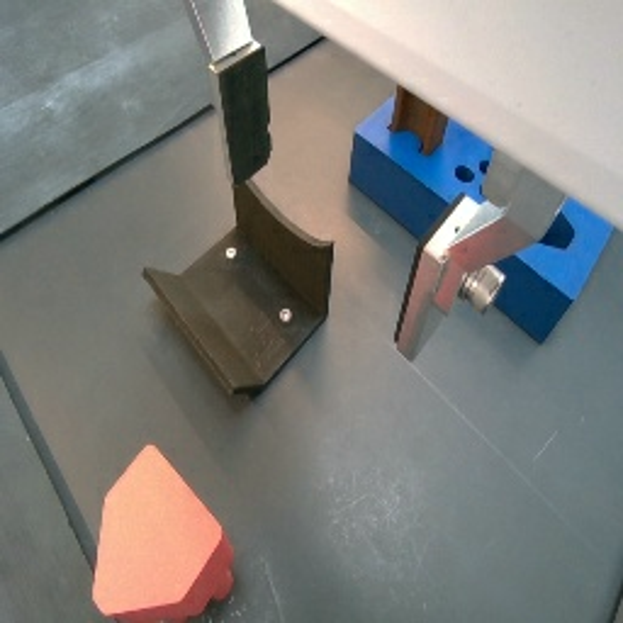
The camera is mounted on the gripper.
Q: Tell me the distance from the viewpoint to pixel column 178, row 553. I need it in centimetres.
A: Estimated at 16.7 cm.
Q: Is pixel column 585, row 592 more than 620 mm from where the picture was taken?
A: no
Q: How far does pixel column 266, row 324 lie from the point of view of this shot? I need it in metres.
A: Depth: 0.333 m.
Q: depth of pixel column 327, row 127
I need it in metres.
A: Estimated at 0.470 m.
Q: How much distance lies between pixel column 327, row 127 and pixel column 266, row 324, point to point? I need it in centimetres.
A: About 23.4 cm.
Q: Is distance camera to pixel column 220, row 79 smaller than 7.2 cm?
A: no
